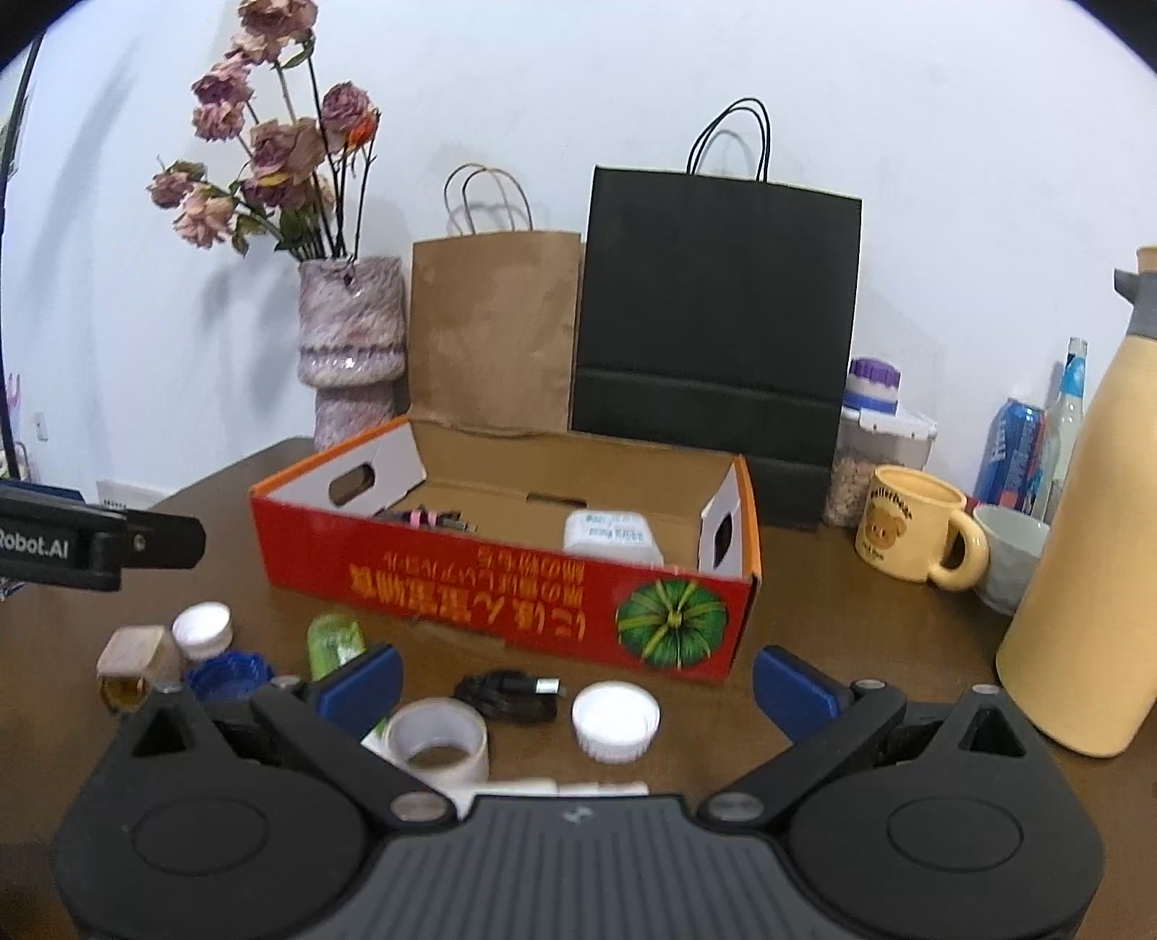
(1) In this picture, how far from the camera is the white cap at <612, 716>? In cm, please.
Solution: 24.8
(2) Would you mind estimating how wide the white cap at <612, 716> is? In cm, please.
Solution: 4.2
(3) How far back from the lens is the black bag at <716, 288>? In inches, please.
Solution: 17.6
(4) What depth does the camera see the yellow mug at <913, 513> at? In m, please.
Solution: 0.398
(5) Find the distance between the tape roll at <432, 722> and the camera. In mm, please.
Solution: 230
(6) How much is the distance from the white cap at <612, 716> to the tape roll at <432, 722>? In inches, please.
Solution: 3.4
